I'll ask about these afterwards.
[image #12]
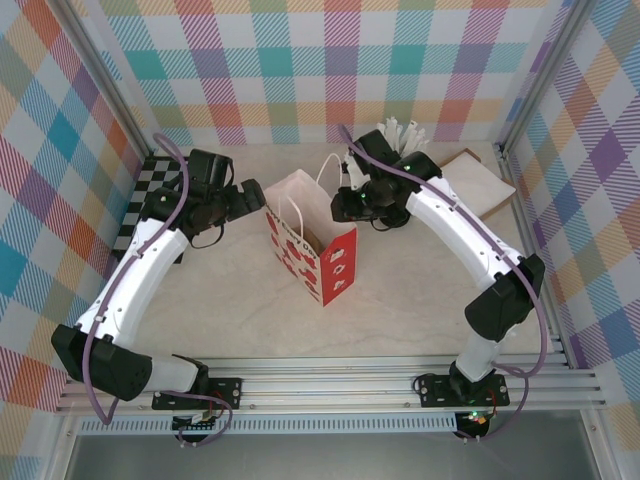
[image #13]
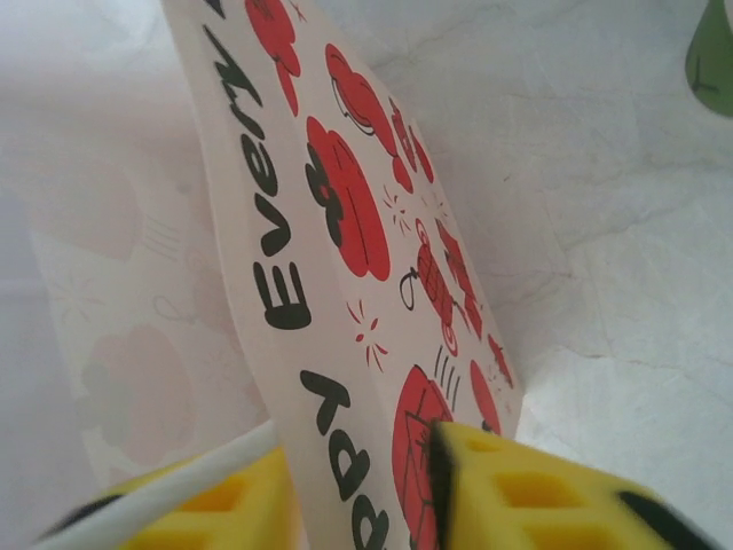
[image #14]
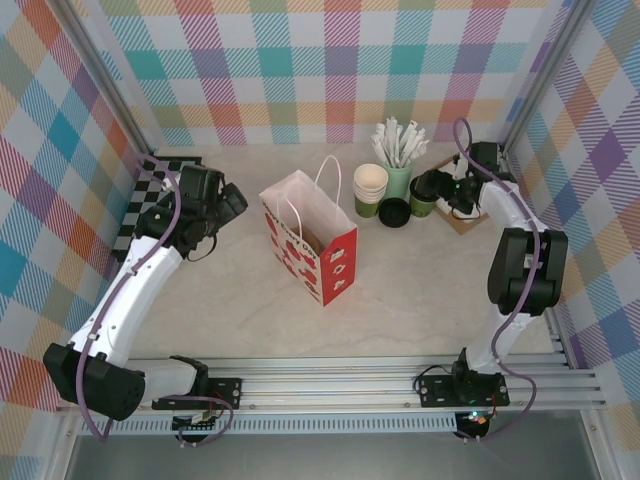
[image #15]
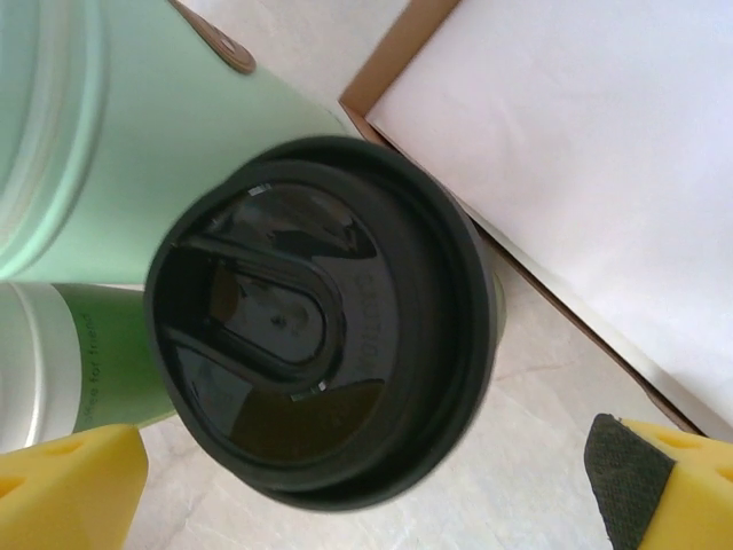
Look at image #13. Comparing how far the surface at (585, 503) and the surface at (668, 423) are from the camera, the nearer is the surface at (585, 503).
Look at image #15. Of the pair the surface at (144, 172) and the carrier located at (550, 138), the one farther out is the carrier located at (550, 138).
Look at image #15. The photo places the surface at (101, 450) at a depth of 8.0 cm.
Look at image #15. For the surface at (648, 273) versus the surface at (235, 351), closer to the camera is the surface at (235, 351).
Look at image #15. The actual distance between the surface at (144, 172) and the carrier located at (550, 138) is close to 12.5 cm.
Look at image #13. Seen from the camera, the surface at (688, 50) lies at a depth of 24.7 cm.
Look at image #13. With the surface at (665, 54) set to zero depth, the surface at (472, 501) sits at -20.4 cm.
